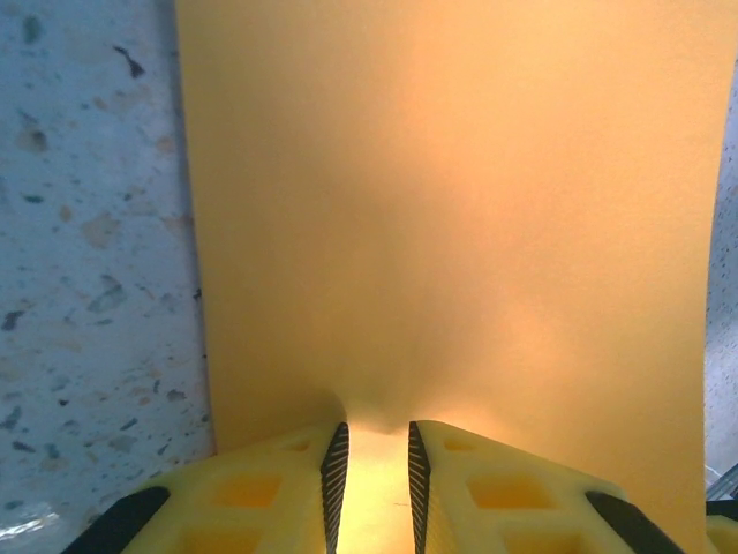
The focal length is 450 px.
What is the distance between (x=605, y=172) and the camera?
99 millimetres

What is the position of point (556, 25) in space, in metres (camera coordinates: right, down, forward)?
(0.033, -0.043, 0.077)

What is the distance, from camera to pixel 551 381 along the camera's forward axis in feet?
0.378

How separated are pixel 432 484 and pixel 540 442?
0.068 meters

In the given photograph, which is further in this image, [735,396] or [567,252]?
[735,396]

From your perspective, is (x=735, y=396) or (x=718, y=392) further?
(x=735, y=396)

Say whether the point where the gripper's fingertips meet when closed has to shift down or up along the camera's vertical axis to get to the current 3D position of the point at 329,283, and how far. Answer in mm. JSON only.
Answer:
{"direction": "up", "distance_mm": 33}

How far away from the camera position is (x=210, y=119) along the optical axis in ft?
0.178

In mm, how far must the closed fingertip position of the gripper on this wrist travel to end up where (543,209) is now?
60

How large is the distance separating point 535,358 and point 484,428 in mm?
21

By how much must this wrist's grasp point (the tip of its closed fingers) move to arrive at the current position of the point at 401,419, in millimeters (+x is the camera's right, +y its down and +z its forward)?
(6, -3, 5)

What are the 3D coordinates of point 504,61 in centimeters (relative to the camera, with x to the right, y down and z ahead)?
(2.3, -3.6, 7.4)

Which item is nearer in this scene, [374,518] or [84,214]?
[84,214]

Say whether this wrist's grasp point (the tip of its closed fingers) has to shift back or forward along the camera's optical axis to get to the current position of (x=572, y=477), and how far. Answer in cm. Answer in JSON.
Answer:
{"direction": "back", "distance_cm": 2.7}

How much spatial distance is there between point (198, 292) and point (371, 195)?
0.030 m

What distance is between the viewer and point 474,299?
0.310 feet

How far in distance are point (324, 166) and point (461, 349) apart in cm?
5.3

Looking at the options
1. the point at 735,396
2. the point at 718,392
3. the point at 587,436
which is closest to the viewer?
the point at 587,436

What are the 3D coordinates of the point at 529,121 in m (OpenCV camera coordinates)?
(0.030, -0.029, 0.083)

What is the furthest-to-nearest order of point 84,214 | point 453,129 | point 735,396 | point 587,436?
1. point 735,396
2. point 587,436
3. point 453,129
4. point 84,214

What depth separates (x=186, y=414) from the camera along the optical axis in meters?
0.070

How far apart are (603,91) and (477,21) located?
37 millimetres

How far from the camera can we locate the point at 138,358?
62mm

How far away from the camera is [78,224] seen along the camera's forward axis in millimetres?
51

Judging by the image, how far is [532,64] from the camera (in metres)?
0.077

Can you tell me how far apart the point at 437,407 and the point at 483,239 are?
40 millimetres

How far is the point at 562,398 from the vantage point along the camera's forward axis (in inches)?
4.68
